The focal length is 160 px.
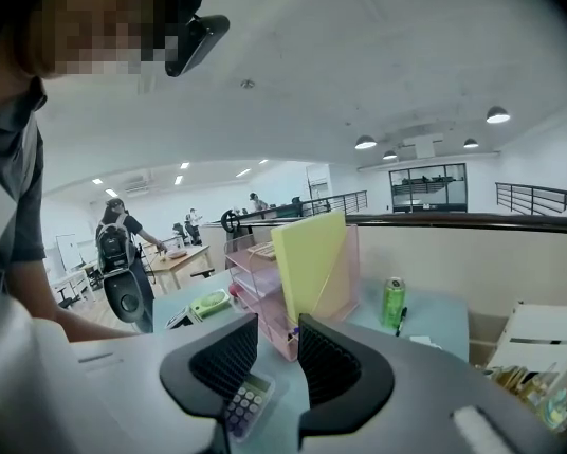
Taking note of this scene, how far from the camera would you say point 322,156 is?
4510mm

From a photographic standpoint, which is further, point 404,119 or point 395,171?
point 395,171

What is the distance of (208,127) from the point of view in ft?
7.94

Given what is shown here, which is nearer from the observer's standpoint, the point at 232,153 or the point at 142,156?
the point at 142,156

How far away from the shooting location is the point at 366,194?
7.24 metres

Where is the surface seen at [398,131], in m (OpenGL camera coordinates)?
(4.074, 3.434, -4.525)

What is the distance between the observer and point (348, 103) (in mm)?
3240

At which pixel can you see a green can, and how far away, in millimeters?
(394,303), 341 millimeters

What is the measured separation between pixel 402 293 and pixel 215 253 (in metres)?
2.10

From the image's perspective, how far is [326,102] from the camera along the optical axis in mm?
3236

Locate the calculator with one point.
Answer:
[247, 405]

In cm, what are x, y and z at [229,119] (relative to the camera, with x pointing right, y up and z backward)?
(-101.1, 205.1, -261.2)

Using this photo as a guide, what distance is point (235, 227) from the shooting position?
45.70 inches

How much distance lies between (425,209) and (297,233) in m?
7.67

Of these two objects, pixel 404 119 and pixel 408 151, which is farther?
pixel 408 151

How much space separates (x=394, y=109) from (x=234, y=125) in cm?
420.0

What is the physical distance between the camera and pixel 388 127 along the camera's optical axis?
169.26 inches

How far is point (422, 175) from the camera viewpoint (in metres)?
5.13

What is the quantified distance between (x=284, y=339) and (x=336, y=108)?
15.712 ft
